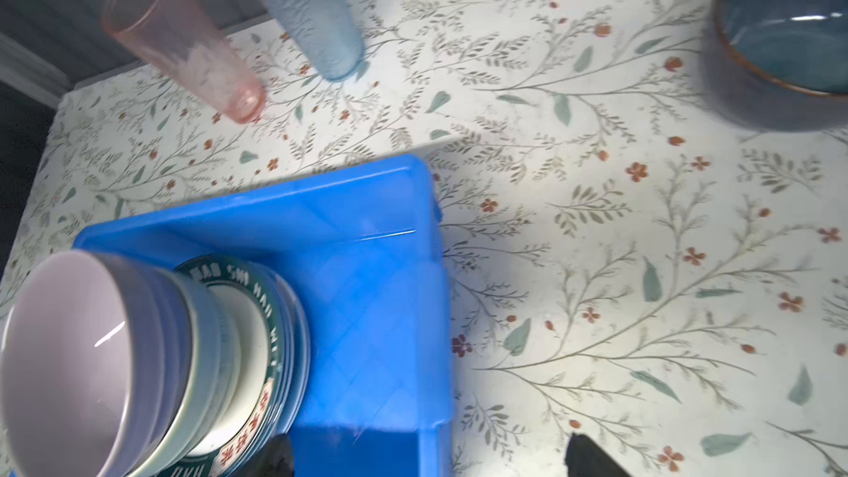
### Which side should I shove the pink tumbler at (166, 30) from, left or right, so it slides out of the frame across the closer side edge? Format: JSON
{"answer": "right"}

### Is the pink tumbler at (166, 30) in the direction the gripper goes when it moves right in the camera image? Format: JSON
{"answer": "no"}

